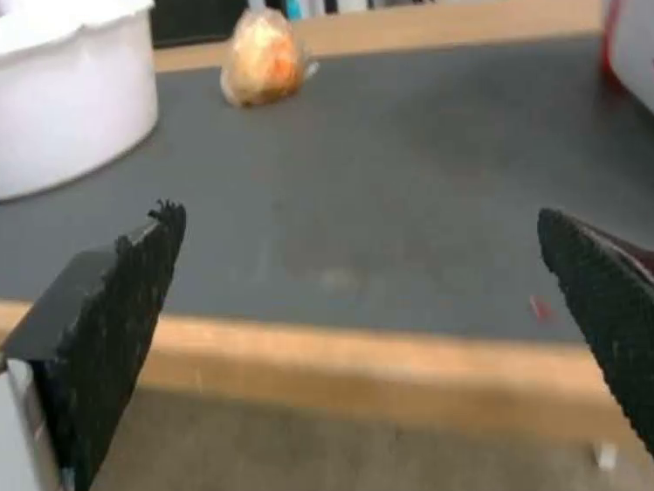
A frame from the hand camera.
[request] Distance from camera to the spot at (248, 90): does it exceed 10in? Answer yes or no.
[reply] yes
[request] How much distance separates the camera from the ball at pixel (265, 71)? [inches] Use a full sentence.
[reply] The ball at pixel (265, 71) is at a depth of 17.3in.
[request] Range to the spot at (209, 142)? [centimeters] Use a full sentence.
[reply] Along the camera's viewing axis, the spot at (209, 142) is 41.7cm out.
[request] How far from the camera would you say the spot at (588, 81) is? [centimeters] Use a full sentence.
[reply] The distance between the lens and the spot at (588, 81) is 38.5cm.
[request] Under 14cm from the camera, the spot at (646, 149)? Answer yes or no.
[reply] no
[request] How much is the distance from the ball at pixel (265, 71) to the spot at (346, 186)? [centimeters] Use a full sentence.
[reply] The ball at pixel (265, 71) and the spot at (346, 186) sit about 17.6cm from each other.
